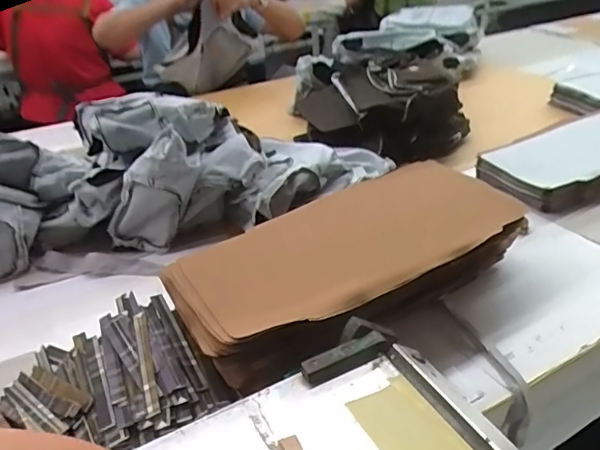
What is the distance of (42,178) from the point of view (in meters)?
0.840

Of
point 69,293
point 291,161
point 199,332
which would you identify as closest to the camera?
point 199,332

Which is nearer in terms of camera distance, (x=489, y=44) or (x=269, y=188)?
(x=269, y=188)

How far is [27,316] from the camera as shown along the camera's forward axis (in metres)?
0.722

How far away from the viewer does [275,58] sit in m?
2.520

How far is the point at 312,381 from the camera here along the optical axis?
0.441m

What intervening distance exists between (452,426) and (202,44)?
1.305 m

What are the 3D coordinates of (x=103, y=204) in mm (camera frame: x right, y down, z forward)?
(-317, -33, 839)

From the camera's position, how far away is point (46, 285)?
2.624ft

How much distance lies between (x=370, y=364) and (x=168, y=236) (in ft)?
1.638

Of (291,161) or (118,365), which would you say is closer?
(118,365)

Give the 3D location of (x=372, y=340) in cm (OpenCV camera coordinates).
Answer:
(6.7, 10.6, 46.6)

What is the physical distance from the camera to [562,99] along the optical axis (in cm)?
119.3

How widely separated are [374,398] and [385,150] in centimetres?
65.7

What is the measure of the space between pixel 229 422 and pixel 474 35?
1.431 meters

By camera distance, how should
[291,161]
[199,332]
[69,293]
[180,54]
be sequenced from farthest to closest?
[180,54]
[291,161]
[69,293]
[199,332]

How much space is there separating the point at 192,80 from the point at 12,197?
0.794 meters

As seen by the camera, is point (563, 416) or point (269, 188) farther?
point (269, 188)

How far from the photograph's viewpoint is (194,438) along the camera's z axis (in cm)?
40.0

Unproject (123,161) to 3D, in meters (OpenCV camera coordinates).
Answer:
(-0.308, -0.112, 0.908)

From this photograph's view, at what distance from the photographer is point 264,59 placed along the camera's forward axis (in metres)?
2.477

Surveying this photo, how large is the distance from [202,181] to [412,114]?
434mm

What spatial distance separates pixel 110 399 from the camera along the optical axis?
0.540 metres
